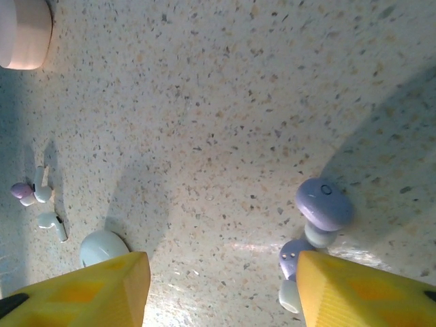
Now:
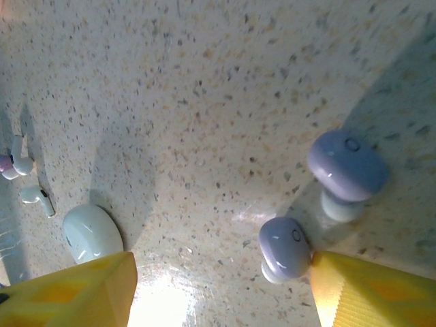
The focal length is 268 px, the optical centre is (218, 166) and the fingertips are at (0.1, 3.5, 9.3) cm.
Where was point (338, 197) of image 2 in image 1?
[318, 228]
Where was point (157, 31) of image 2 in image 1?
[179, 94]
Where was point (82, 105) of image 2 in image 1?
[107, 145]
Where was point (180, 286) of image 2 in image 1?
[185, 306]
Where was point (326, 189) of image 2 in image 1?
[309, 221]
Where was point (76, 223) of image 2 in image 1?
[94, 247]
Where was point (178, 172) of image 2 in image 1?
[190, 205]
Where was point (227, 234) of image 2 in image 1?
[231, 258]
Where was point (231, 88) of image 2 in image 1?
[237, 141]
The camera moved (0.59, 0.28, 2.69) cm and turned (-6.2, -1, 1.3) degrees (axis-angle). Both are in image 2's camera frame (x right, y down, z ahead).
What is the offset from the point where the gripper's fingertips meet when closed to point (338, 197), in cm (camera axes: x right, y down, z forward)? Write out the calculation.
Same point in image 1: (318, 228)
Lens distortion: small, but the parallax is too slight for a reliable depth
Depth ~ 7.6 cm
Right of the camera = (x - centre x) * depth / focal length = (338 - 218) * 7.6 / 268 = 3.4 cm
Down from the camera = (y - centre y) * depth / focal length = (197 - 166) * 7.6 / 268 = 0.9 cm
From the fingertips = (right, down, depth) - fingertips = (3.4, 0.9, 7.6) - (0.1, 3.5, 9.3) = (3.3, -2.6, -1.7) cm
Between the fingers? no
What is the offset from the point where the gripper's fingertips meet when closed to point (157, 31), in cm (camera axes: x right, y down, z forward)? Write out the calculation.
Same point in image 1: (179, 94)
Lens distortion: small
With the camera's turn undone = (179, 94) rotated by (6.2, 1, -1.3) degrees = (180, 63)
Disparity in y = 63 - 31 = 32 px
Pixels from centre = 63 - 166 = -103 px
Depth = (focal length * move down - pixels from centre * move ahead) / disparity = (268 * 0.28 - (-103) * 2.69) / 32 = (75.04 - (-277.07)) / 32 = 352.11 / 32 = 11.0 cm
Right of the camera = (x - centre x) * depth / focal length = (157 - 218) * 11.0 / 268 = -2.5 cm
Down from the camera = (y - centre y) * depth / focal length = (31 - 166) * 11.0 / 268 = -5.5 cm
From the fingertips = (right, down, depth) - fingertips = (-2.5, -5.5, 11.0) - (0.1, 3.5, 9.3) = (-2.6, -9.0, 1.7) cm
Between the fingers? no
